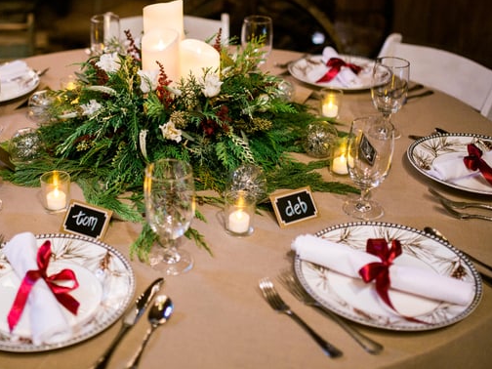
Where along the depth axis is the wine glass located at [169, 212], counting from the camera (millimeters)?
1518 millimeters
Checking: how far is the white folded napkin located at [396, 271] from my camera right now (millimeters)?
1486 millimeters
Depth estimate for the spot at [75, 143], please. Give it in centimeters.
186.0 centimeters
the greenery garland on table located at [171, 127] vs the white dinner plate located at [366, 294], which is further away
the greenery garland on table
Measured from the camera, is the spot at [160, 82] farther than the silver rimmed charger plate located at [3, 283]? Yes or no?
yes
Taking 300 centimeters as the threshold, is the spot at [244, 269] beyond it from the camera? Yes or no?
no
